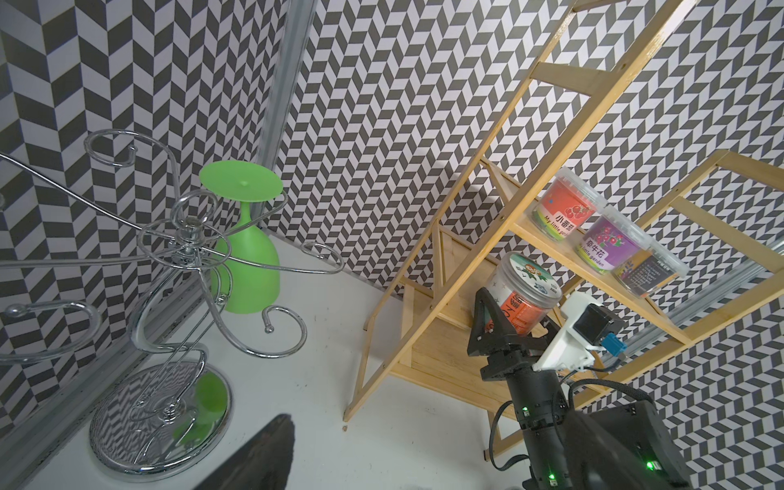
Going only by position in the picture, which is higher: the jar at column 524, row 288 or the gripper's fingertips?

The jar at column 524, row 288

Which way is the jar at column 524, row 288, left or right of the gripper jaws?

Right

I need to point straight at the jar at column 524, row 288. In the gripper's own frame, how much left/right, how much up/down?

Right by 135 mm, down by 95 mm

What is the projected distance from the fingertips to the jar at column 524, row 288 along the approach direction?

~234 mm

